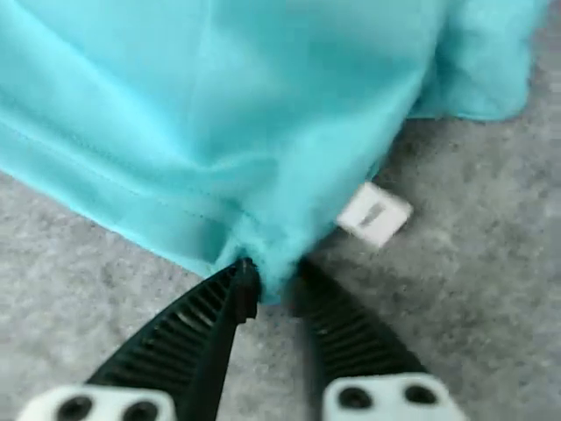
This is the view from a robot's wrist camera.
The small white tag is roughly 1.7 centimetres across.
